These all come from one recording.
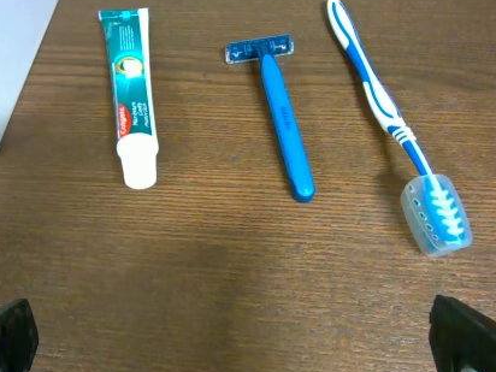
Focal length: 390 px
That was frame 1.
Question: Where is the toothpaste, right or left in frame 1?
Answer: left

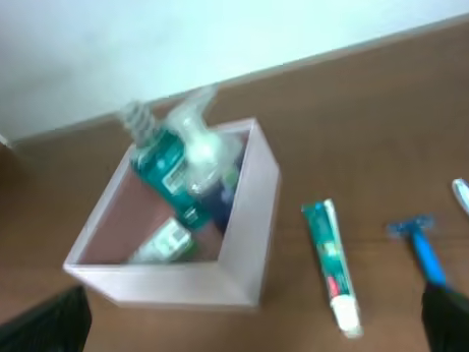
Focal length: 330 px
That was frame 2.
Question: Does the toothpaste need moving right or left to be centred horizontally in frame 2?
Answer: left

